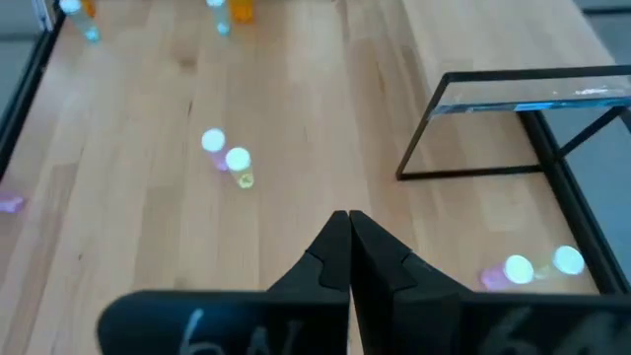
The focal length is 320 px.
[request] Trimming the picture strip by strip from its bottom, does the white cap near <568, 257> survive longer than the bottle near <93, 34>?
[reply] No.
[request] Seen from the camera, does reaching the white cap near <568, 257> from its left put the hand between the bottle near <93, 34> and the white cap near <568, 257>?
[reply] Yes.
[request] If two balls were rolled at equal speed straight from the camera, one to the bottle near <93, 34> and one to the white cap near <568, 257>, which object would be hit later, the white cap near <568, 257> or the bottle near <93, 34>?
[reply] The bottle.
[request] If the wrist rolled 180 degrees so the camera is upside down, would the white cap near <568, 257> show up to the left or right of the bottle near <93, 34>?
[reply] Left.
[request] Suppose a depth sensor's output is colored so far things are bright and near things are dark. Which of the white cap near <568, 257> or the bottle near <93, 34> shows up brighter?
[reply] The bottle.
